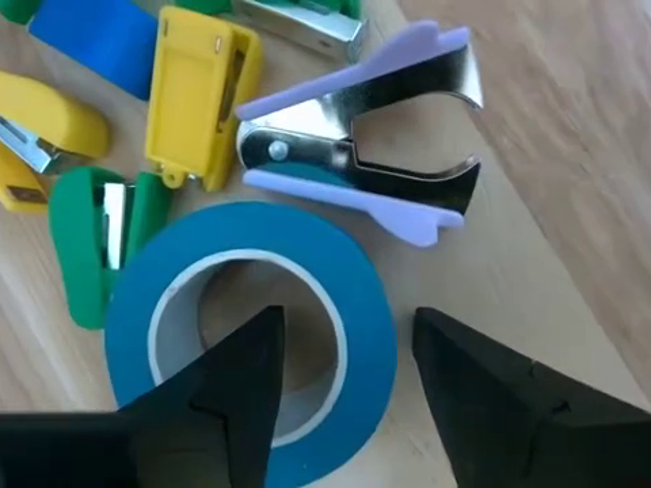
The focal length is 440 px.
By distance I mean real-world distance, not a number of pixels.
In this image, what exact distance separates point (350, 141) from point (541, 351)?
59mm

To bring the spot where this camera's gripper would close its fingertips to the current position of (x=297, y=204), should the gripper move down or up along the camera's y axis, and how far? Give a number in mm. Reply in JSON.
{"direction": "up", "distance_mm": 29}

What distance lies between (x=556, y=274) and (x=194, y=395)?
0.074m

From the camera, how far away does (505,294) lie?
9.2 cm

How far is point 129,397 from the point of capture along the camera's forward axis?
84 millimetres

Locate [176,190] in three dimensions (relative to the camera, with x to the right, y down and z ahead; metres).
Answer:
(-0.033, -0.012, 0.098)

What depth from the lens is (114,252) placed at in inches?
3.69

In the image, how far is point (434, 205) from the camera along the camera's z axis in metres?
0.088

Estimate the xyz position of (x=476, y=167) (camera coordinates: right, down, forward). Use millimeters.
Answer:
(30, -15, 88)

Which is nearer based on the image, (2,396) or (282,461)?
(282,461)

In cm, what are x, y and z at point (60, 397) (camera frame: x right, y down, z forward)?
(-6.3, 3.7, 10.2)

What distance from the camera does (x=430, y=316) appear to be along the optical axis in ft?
0.300

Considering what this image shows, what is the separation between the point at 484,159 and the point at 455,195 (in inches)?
0.43

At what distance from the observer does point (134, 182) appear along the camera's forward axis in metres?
0.096

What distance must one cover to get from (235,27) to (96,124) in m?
0.037

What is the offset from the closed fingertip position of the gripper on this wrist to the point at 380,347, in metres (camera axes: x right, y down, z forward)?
(0.002, -0.003, -0.036)

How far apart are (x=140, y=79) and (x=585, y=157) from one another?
9.3 centimetres

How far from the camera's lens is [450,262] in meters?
0.093

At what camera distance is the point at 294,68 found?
0.304 ft

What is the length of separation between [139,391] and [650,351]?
0.338 ft

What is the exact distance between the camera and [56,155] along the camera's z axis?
0.092m

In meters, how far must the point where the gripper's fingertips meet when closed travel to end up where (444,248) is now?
0.031

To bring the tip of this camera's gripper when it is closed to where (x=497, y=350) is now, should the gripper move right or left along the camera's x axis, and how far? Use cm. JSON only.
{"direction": "right", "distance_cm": 2.4}
